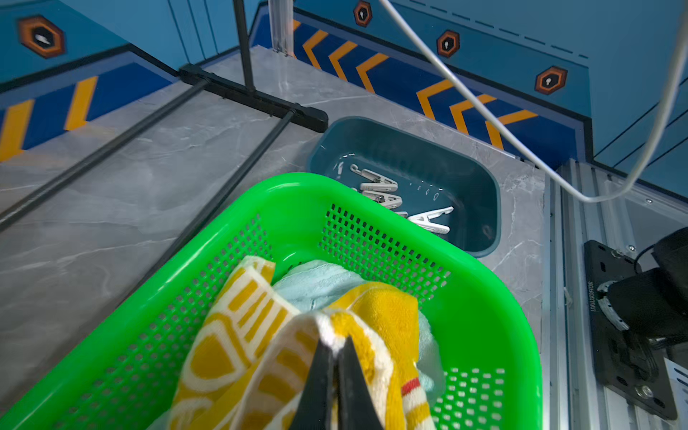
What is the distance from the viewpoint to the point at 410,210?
36.2cm

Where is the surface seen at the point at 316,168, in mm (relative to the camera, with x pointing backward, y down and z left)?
(-329, -55, 29)

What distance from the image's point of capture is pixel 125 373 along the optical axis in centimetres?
16.5

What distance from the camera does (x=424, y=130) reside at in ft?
1.634

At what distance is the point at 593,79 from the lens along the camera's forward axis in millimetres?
419

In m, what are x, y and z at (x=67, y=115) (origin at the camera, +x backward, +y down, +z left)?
(-0.366, -0.137, 0.410)

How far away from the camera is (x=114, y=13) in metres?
0.366

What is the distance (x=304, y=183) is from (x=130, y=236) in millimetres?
227

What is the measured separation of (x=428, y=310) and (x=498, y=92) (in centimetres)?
47.4

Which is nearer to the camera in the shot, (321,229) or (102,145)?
(321,229)

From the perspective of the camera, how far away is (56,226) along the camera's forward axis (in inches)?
11.24

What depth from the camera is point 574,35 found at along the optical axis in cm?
39.9

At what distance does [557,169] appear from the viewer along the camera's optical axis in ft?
1.738

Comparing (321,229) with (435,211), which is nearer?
(321,229)

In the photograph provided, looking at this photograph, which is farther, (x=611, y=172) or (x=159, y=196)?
(x=611, y=172)

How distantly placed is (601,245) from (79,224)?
2.354 ft

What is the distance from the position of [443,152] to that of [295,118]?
0.265 metres
